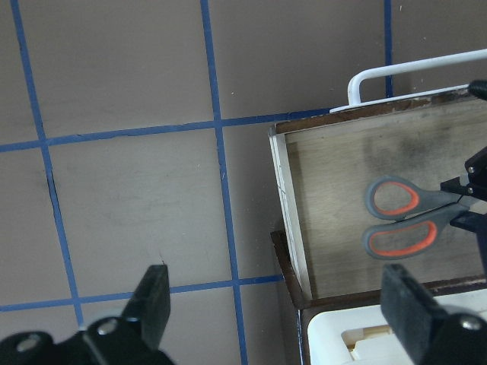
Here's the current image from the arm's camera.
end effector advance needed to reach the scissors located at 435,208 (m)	0.173
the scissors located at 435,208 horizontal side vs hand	right
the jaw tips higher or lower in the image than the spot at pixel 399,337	higher
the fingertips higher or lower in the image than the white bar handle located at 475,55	lower
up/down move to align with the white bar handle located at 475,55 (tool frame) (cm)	up: 12.0
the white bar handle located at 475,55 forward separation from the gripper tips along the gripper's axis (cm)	21.4
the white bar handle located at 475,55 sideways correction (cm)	right: 20.1
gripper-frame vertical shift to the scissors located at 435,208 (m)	down: 0.021
